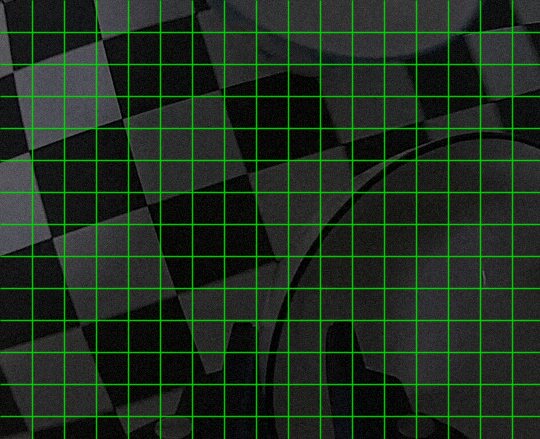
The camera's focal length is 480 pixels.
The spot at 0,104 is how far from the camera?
Depth: 17.9 cm.
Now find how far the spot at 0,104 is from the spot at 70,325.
About 10.0 cm apart.
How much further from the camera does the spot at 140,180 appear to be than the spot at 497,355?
That's about 4.7 cm.
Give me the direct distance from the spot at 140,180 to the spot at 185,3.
8.1 cm
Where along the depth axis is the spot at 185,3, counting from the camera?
19.3 cm, roughly.
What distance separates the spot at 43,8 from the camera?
Close to 18.3 cm.
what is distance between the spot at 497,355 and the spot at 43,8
Looks like 23.2 cm.
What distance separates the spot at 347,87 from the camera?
Approximately 20.3 cm.
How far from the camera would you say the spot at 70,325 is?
It's 18.0 cm away.
